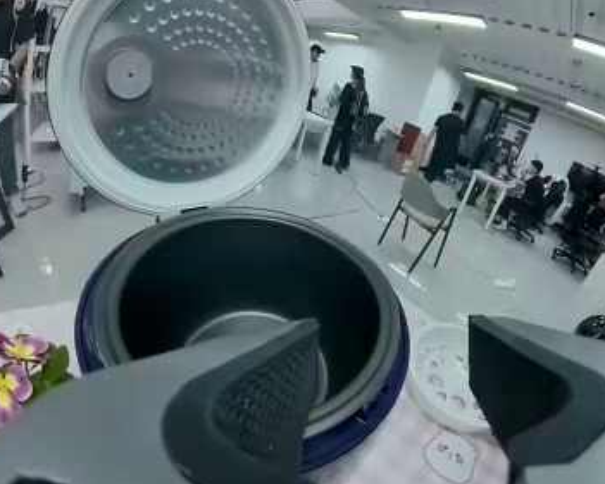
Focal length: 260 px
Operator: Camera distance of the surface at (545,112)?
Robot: around 3.1 m
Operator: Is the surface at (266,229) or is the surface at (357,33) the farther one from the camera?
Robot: the surface at (357,33)
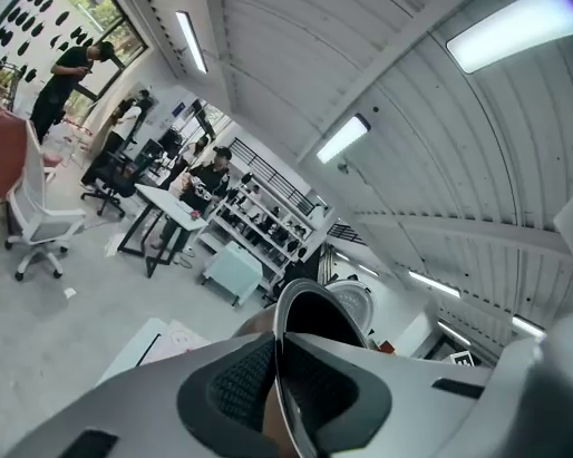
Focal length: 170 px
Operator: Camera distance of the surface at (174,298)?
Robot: around 1.5 m
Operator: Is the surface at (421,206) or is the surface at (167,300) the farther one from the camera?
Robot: the surface at (421,206)
